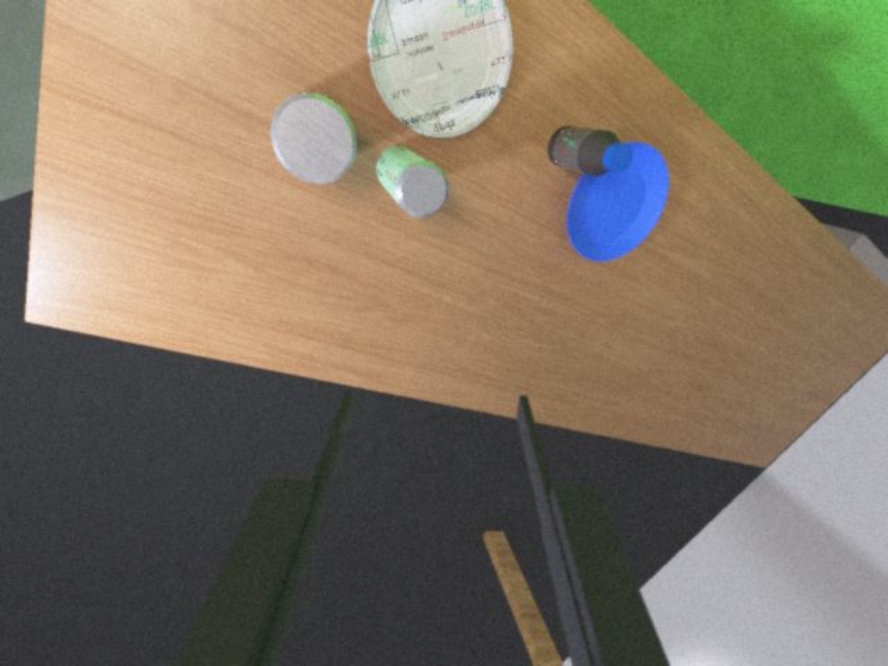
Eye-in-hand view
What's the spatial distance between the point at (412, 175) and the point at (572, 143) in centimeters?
~23.5 cm
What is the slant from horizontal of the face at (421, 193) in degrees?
~0 degrees
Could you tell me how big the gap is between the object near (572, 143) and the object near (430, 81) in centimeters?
~9.6 cm
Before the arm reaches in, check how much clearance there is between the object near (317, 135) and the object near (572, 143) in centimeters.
~26.6 cm
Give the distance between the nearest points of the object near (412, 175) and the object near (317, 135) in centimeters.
~4.0 cm
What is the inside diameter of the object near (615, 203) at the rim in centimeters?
~17.0 cm
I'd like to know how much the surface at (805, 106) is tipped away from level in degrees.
~90 degrees
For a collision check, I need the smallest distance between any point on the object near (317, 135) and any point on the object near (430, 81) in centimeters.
~4.7 cm
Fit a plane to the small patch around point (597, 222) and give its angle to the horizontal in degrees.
~0 degrees
